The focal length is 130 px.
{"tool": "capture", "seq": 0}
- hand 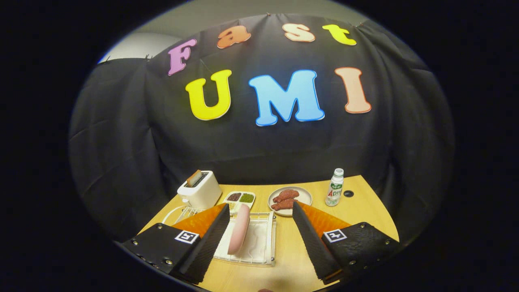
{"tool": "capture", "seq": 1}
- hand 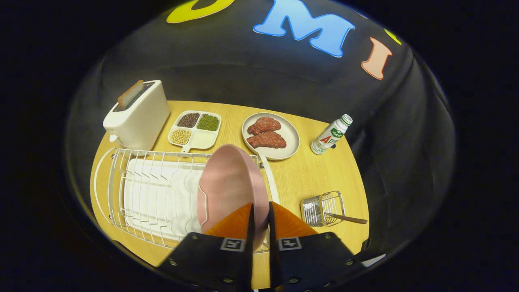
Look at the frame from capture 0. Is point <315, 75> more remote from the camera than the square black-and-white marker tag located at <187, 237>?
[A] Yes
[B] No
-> [A]
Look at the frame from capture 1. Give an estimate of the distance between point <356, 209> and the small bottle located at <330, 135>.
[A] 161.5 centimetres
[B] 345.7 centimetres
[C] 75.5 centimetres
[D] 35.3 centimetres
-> [D]
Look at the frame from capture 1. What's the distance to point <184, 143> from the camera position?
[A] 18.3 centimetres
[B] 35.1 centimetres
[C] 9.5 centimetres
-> [B]
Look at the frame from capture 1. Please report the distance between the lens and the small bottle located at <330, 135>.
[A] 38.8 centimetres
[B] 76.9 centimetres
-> [A]
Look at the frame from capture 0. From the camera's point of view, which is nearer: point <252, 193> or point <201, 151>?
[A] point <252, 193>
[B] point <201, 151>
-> [A]
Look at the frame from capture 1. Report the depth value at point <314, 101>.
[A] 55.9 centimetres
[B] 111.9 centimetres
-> [A]
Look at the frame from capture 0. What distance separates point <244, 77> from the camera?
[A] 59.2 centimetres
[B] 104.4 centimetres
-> [A]
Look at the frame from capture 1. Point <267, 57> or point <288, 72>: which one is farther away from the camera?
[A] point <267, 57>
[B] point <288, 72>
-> [B]
